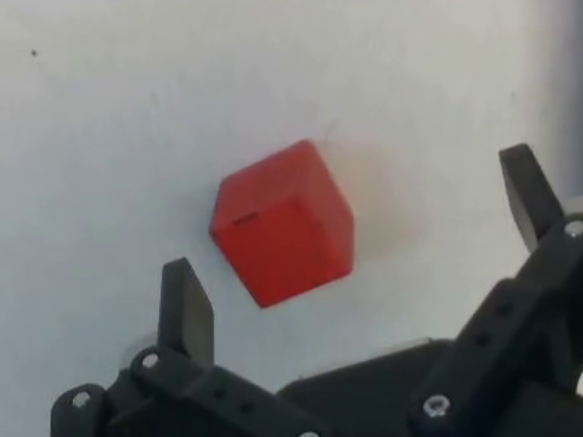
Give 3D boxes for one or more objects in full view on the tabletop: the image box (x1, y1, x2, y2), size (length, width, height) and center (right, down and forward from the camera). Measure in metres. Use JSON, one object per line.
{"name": "red cube", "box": [210, 141, 354, 308], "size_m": [0.050, 0.050, 0.051], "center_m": [-0.002, 0.000, 0.428]}

